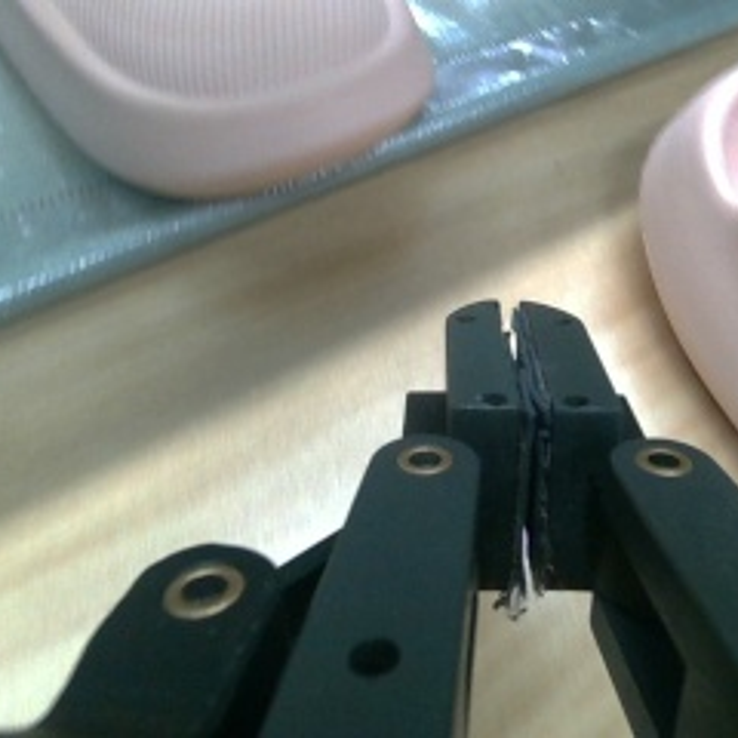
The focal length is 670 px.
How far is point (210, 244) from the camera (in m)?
0.16
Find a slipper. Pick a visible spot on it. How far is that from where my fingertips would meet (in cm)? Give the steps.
Where the fingertips would meet: at (493, 340), depth ≈ 10.8 cm
Slipper: at (216, 96), depth ≈ 13.8 cm
Ahead = object depth - fingertip depth = 13.8 - 10.8 = 3.0 cm
Right of the fingertips ≈ -5.6 cm
Down from the fingertips ≈ -5.2 cm
Total distance = sqrt(ahead^2 + right^2 + down^2) = sqrt(3.0^2 + (-5.6)^2 + (-5.2)^2) = 8.2 cm
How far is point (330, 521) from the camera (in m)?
0.13
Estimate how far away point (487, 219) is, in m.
0.17
